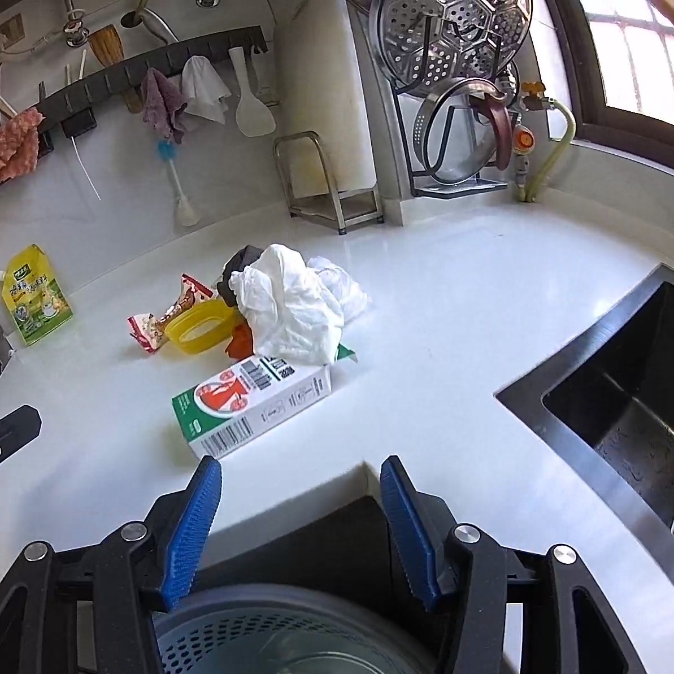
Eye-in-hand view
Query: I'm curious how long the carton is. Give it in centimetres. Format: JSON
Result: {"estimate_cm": 8.9}
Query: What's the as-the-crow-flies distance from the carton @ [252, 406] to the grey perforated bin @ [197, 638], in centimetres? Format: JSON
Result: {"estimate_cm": 21.0}
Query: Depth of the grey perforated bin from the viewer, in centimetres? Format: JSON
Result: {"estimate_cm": 22.7}
